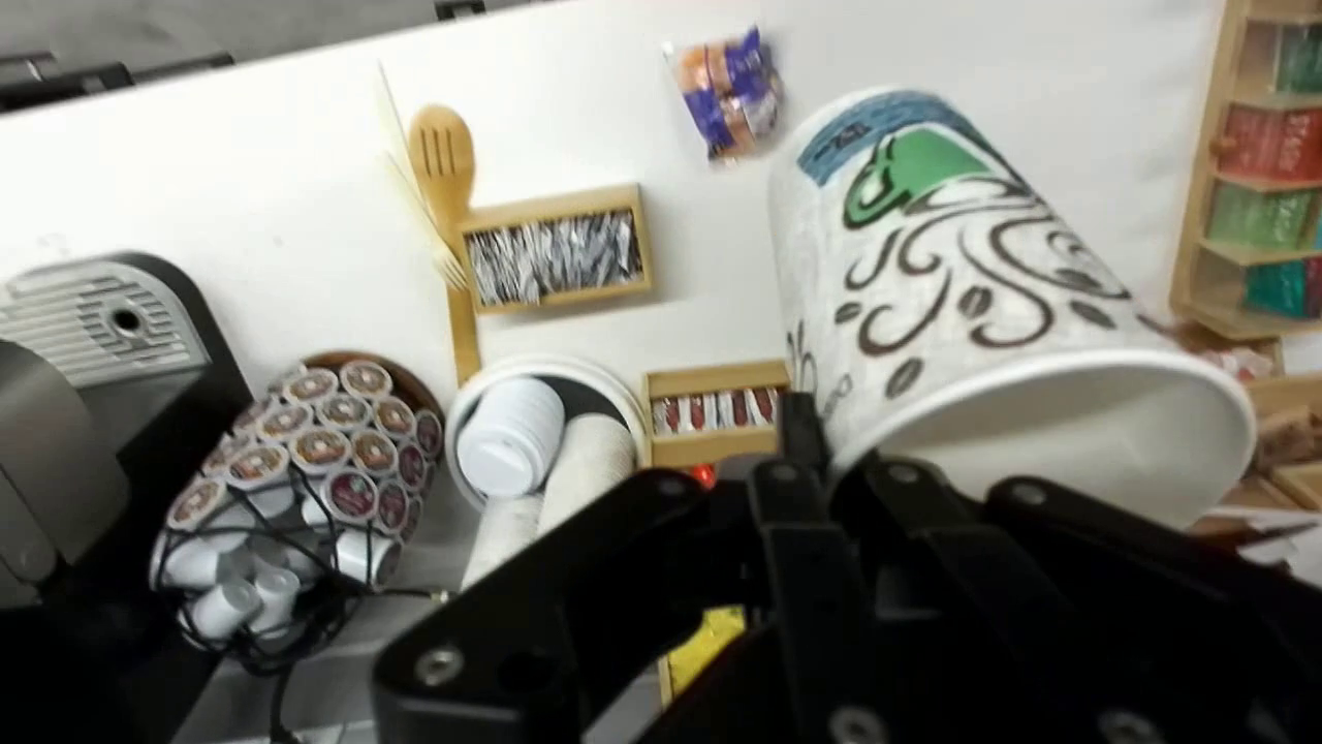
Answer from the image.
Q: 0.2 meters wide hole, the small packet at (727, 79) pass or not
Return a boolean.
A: true
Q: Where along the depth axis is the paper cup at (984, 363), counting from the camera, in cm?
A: 12.6
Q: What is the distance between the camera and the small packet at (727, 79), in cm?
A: 68.4
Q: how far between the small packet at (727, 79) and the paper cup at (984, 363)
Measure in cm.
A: 61.8
